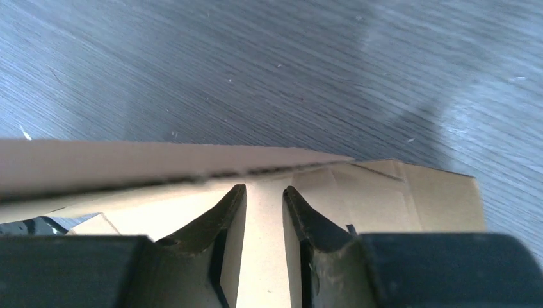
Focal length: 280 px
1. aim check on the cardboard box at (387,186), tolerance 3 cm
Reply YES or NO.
NO.
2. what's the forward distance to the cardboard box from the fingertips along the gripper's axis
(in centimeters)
0.6 cm.
